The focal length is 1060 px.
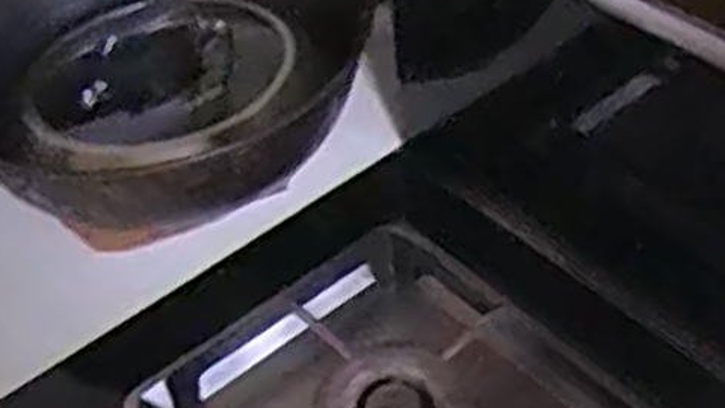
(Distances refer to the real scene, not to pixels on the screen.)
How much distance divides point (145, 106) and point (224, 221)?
15.4 centimetres

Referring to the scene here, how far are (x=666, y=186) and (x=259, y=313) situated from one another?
39.4 cm

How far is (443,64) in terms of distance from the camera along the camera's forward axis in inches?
38.58

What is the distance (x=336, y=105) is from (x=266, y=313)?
198 millimetres

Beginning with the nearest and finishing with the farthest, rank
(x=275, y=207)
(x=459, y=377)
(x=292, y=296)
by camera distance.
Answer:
(x=459, y=377)
(x=292, y=296)
(x=275, y=207)

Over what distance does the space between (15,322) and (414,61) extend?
92.8cm

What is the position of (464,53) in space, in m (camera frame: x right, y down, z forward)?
(0.095, -0.140, 0.985)

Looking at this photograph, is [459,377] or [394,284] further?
[394,284]

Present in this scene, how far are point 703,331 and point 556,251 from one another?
14.7 centimetres

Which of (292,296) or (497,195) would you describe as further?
(497,195)

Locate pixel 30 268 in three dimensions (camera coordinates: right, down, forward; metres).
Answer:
(-0.490, 0.095, 1.587)

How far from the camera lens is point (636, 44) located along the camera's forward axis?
102.1 centimetres

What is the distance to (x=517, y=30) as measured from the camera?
1.00 metres

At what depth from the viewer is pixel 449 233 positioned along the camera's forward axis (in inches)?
38.02

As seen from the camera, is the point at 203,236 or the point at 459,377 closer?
the point at 459,377

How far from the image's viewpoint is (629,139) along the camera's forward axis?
3.264 ft

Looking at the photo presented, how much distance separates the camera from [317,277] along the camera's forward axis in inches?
34.87

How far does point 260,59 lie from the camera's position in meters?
1.11

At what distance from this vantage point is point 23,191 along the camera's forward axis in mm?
856

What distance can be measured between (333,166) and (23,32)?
321 millimetres

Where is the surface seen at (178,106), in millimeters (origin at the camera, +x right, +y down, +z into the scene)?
(-176, -94, 1027)

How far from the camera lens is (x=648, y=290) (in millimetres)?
961

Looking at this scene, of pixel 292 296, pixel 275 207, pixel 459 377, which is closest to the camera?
pixel 459 377
